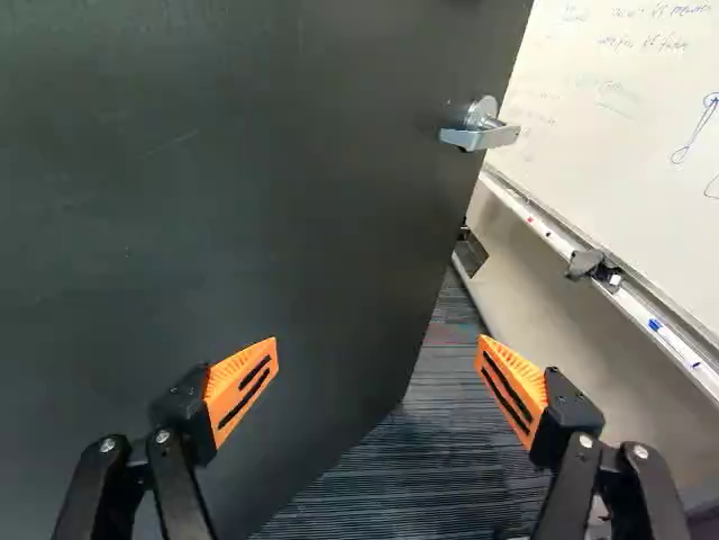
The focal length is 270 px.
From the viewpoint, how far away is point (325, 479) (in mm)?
860

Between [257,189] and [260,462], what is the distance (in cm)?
58.5

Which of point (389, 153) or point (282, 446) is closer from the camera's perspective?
point (389, 153)

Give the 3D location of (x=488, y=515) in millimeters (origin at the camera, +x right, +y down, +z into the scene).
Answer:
(375, 738, 817)

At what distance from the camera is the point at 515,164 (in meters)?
1.155

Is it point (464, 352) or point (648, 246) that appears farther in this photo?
point (464, 352)

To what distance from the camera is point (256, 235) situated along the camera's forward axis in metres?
0.308

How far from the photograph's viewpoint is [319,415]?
2.132 ft

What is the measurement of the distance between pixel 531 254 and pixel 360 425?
3.398ft

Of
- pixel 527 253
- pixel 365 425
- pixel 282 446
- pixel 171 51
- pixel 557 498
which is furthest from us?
pixel 527 253

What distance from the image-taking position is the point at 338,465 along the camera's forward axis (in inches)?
35.36

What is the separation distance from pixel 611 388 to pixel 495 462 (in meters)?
0.454

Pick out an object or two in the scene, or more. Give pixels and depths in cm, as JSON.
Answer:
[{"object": "dark door", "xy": [226, 203], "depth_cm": 26.9}, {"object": "whiteboard", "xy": [618, 125], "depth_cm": 70.9}]

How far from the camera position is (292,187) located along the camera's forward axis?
30.7 centimetres

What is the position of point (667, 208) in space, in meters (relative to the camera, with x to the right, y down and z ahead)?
(0.693, -0.167, 0.597)

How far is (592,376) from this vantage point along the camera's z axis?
34.65 inches

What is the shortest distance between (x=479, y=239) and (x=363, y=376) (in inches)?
64.69

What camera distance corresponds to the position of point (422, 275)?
616mm
